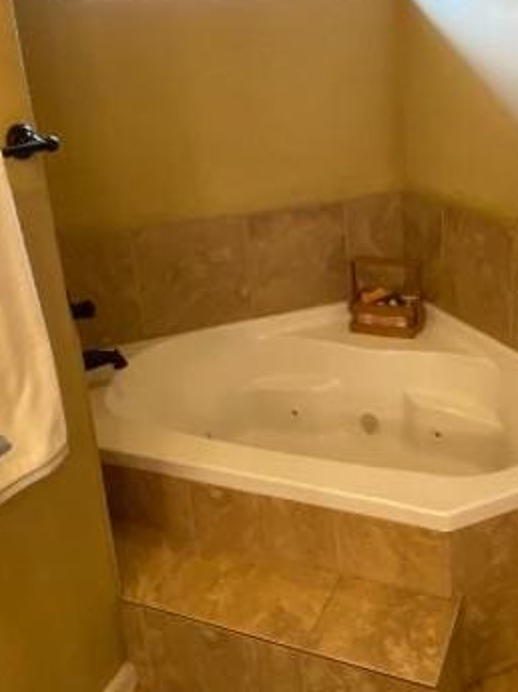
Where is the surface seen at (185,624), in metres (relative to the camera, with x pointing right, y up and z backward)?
(-0.16, -0.65, -1.74)

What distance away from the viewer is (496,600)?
170cm

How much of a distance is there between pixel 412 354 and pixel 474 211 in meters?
0.55

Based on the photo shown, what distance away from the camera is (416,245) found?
108 inches

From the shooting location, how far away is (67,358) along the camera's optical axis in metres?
1.49

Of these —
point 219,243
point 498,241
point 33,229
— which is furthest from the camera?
point 219,243

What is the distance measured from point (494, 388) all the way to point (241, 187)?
1.16m

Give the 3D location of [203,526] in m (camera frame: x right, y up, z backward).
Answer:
(-0.14, -0.47, -1.92)

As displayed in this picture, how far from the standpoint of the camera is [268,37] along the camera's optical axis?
2431mm

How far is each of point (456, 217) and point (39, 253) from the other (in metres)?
1.55

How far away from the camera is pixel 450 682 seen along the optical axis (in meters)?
1.58

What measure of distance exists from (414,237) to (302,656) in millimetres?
1676

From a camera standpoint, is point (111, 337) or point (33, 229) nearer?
point (33, 229)

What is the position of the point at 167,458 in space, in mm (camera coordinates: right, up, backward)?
(-229, -285, -1887)

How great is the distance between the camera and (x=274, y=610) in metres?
1.71

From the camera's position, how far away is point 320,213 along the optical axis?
267cm

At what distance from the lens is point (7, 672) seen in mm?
1480

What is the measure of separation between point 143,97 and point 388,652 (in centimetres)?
187

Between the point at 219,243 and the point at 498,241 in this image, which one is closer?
the point at 498,241

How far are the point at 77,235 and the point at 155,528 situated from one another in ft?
3.47

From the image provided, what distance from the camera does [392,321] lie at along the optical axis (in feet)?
8.57

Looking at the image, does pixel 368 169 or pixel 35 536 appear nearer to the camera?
pixel 35 536

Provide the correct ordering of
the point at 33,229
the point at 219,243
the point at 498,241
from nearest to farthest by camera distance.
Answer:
the point at 33,229 → the point at 498,241 → the point at 219,243
